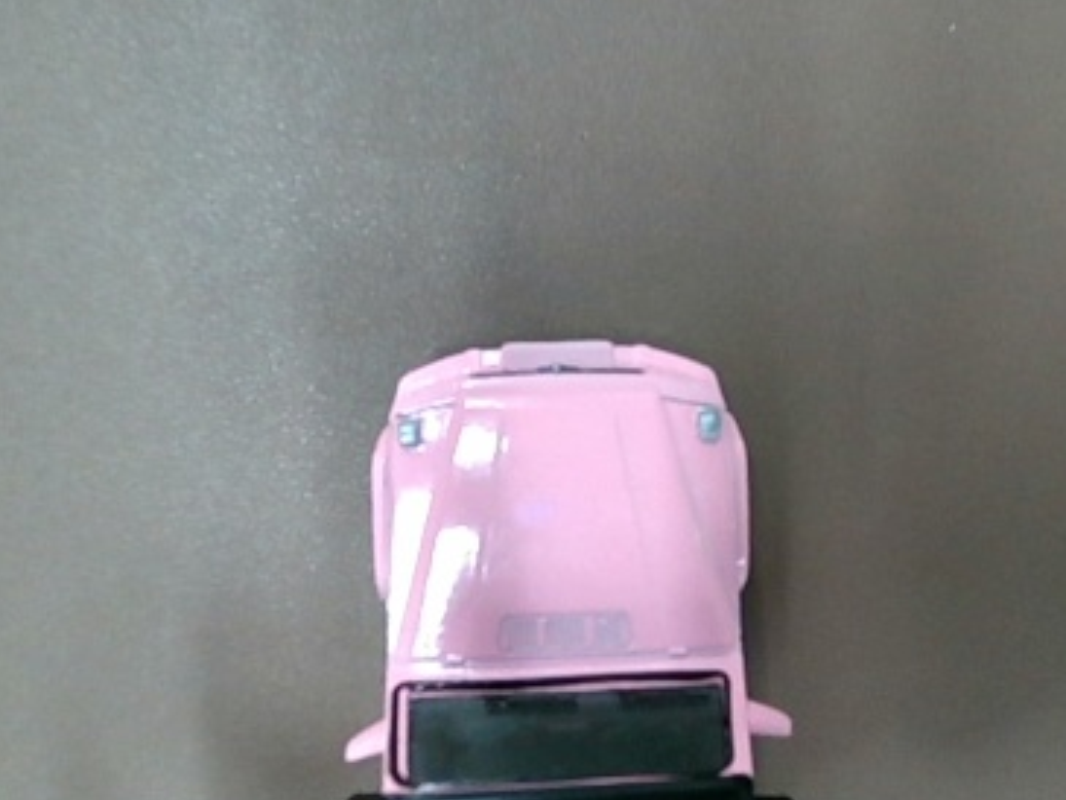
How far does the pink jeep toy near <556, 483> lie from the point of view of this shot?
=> 15 centimetres
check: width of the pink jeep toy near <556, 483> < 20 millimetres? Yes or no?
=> no
